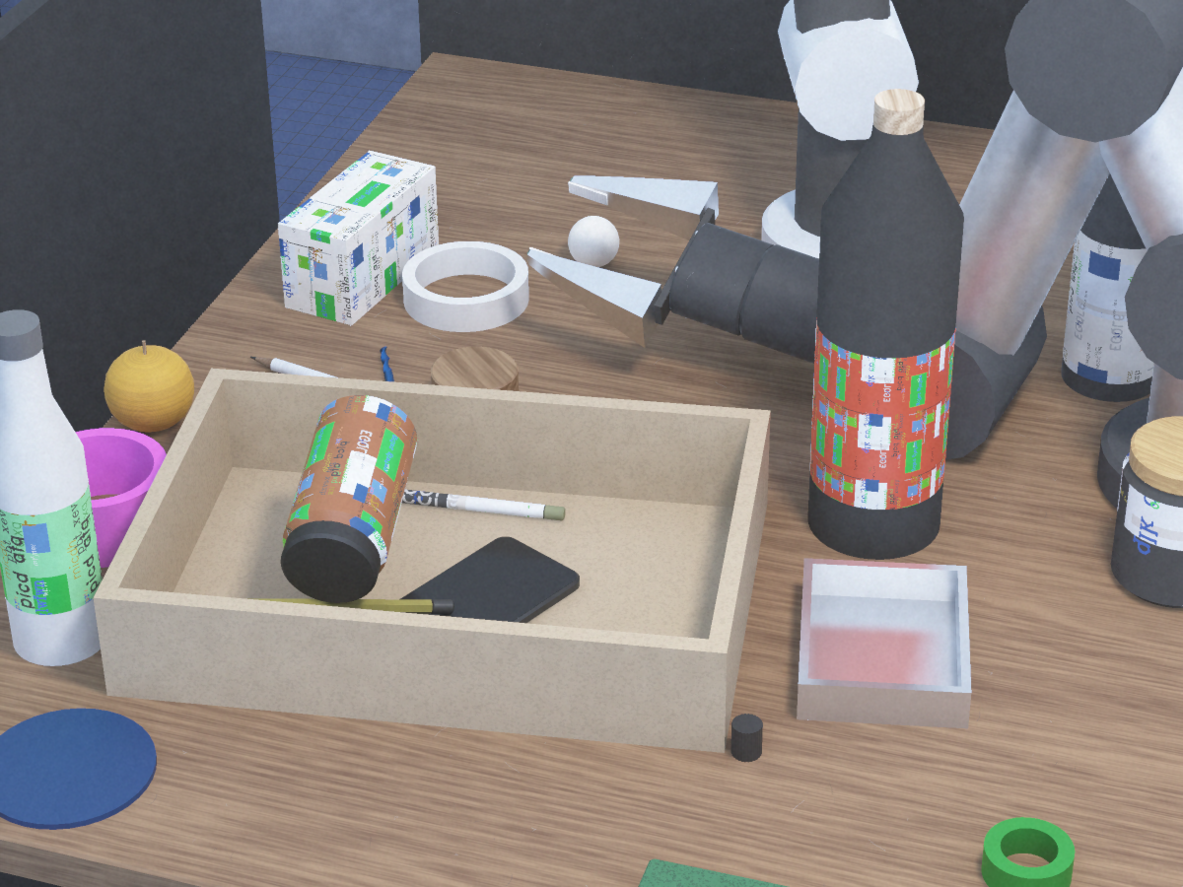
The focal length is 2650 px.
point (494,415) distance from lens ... 1.76 metres
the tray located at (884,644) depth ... 1.65 metres
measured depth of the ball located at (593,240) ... 2.02 metres
